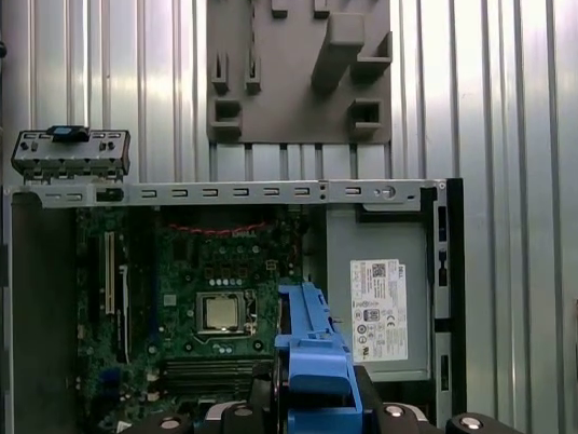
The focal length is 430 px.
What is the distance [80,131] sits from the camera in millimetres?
336

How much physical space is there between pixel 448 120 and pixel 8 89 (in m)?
0.500

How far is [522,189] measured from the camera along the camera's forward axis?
1.630ft

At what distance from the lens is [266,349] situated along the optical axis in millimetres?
464

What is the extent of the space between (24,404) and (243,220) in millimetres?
225

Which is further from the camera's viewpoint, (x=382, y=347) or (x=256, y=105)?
(x=256, y=105)

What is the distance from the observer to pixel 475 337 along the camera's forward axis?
19.44 inches

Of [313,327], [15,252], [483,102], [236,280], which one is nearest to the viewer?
[313,327]

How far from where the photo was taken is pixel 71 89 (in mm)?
470

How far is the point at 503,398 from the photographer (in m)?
0.496

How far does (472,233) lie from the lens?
49.4cm

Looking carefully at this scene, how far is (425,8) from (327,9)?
0.399 feet

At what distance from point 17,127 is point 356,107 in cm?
37.5

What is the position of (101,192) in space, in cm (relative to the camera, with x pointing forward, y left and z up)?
(30.4, 13.4, 1.7)

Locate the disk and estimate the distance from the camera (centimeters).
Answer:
(314,350), 13.0 centimeters

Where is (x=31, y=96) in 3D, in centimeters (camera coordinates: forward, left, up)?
(46.8, 28.7, 13.4)

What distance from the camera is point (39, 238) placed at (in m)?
0.363

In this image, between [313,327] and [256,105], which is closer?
[313,327]
